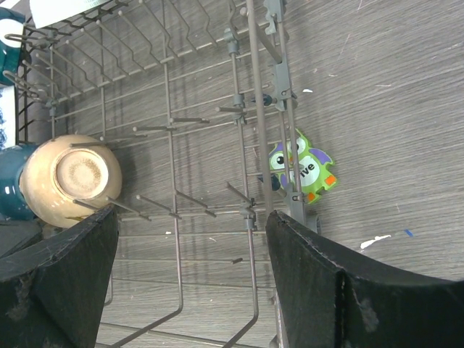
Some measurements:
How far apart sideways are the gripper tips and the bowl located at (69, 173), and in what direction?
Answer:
133mm to the left
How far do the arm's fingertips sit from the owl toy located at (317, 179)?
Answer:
190mm
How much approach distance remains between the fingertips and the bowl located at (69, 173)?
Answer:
137mm
